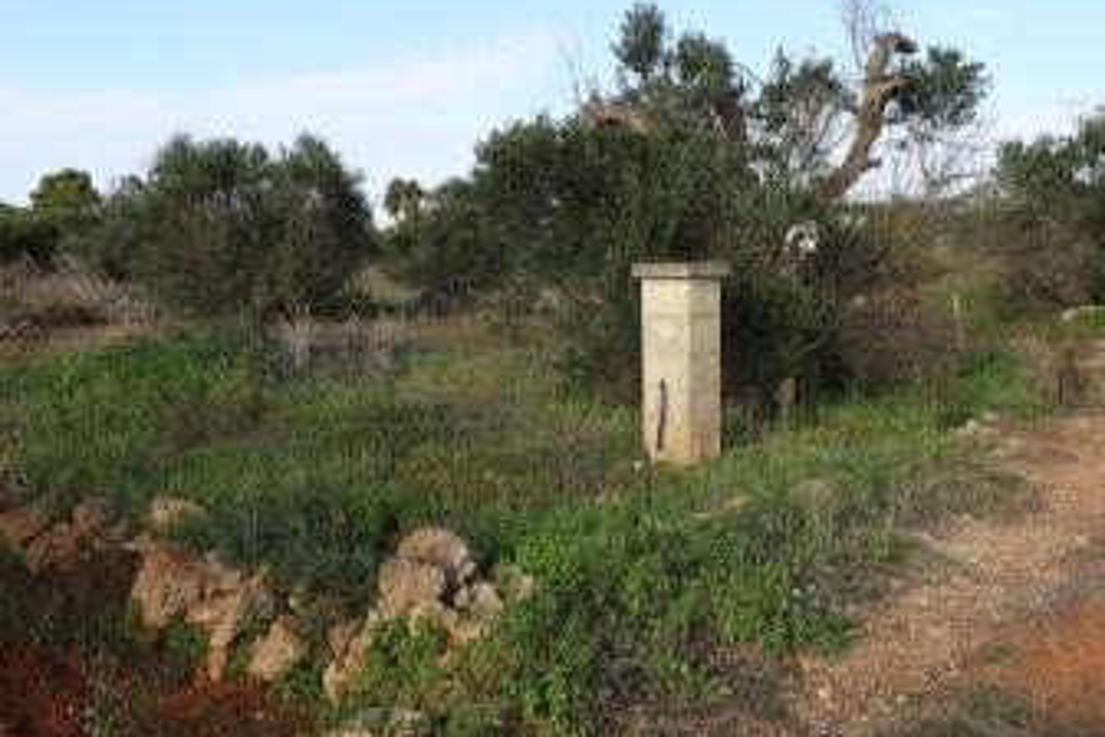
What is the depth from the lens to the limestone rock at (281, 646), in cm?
460.5
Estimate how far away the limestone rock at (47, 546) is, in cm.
568.8
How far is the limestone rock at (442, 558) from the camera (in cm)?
492.2
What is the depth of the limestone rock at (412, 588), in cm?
461.7
